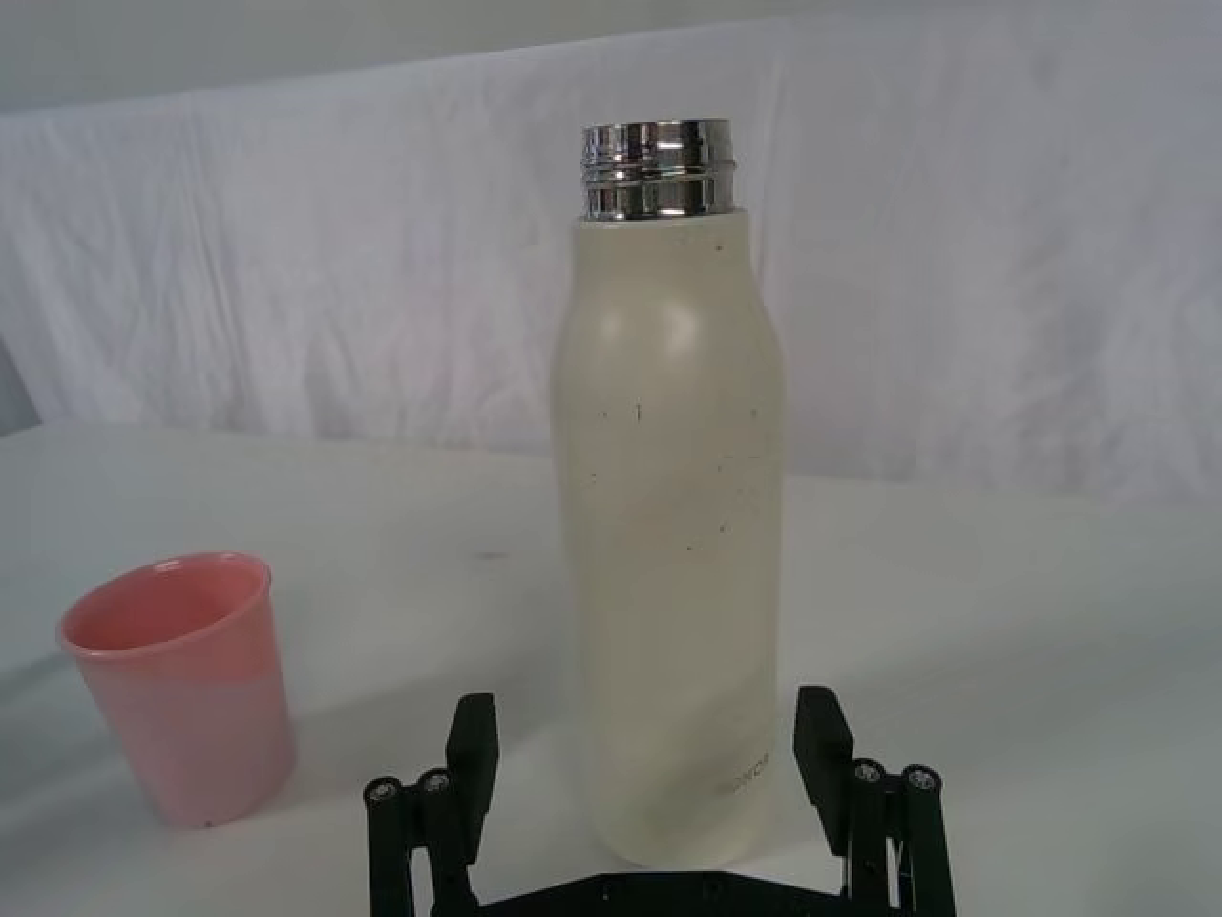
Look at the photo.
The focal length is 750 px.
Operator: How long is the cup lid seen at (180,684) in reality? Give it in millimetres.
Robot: Looks like 99 mm.
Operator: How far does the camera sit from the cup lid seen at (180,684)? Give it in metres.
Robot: Estimated at 0.247 m.
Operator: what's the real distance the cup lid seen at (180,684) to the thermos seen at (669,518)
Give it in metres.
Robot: About 0.178 m, straight-line.
